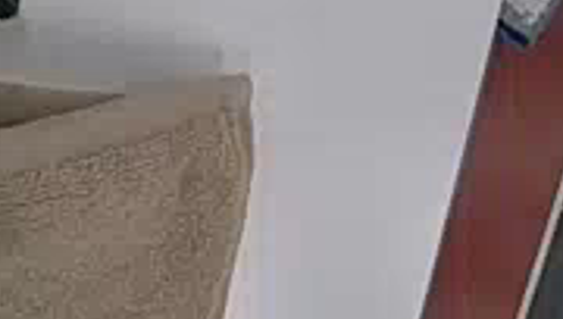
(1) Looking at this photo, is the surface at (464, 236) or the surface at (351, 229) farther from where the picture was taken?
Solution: surface at (464, 236)
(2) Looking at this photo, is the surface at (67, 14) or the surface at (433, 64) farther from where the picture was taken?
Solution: surface at (433, 64)
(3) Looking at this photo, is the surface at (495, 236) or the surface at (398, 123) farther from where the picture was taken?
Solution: surface at (495, 236)
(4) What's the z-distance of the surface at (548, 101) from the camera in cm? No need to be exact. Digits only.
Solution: 245
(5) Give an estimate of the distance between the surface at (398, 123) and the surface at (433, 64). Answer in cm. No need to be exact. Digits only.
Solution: 4
